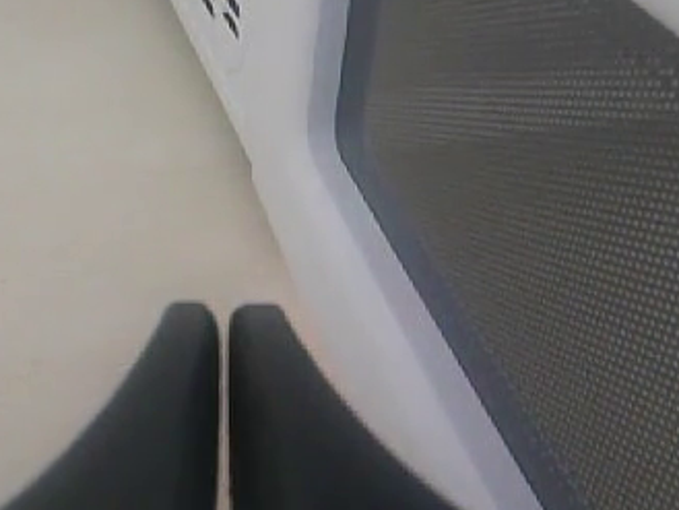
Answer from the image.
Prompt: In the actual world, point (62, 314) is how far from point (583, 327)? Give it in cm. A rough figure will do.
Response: 21 centimetres

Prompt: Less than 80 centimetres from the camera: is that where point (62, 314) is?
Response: yes

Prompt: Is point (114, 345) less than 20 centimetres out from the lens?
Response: no

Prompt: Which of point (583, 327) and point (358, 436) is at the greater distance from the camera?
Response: point (583, 327)

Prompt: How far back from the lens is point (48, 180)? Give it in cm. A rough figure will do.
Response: 44 centimetres

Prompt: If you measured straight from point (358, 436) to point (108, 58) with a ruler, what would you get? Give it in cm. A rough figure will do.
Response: 47 centimetres

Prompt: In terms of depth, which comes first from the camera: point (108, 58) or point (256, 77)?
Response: point (256, 77)

